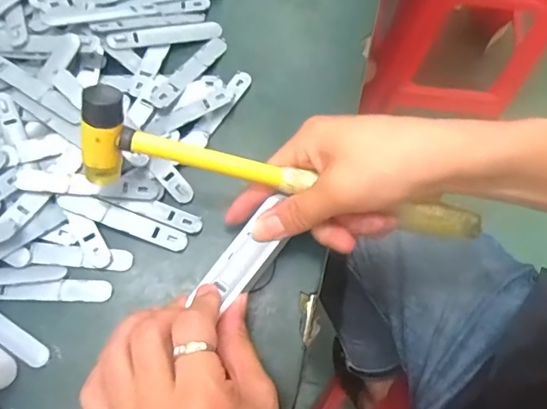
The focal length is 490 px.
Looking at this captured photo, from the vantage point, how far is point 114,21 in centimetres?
39.7

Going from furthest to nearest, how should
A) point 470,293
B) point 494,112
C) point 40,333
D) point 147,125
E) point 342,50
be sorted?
point 494,112
point 470,293
point 342,50
point 147,125
point 40,333

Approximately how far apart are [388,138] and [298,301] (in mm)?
133

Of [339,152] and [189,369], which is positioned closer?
[189,369]

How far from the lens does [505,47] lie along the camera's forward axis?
1.302 metres

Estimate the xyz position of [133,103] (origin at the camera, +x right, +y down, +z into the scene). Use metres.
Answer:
(-0.108, -0.078, 0.379)

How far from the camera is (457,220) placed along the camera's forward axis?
1.074 feet

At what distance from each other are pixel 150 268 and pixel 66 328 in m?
0.069

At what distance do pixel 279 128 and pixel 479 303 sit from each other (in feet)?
0.934

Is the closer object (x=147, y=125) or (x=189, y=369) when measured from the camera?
(x=189, y=369)

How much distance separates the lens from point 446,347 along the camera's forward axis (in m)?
0.512

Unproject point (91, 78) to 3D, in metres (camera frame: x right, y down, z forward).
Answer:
(-0.142, -0.098, 0.383)

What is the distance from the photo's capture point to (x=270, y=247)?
320 mm

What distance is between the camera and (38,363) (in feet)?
1.078

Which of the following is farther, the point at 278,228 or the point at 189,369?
the point at 278,228

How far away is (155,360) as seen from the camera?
0.256 metres

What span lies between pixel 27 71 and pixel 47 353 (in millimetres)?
205

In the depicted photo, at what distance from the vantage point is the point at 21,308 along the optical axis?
1.111 ft

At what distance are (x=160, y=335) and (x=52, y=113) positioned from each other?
0.197 m

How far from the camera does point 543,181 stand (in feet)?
0.983

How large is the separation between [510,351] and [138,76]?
41.1 cm

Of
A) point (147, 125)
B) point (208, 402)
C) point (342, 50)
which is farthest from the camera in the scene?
point (342, 50)

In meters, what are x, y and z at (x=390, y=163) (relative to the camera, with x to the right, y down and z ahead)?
(0.068, -0.024, 0.288)
